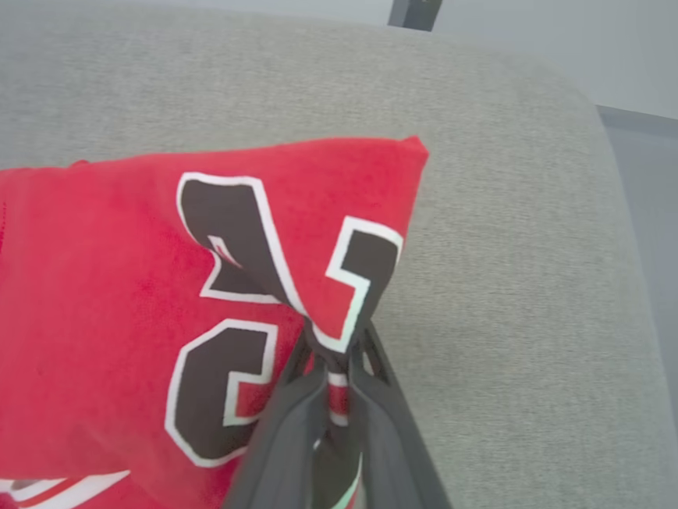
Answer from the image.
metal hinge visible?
no
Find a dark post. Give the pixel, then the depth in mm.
417,0, 535 millimetres
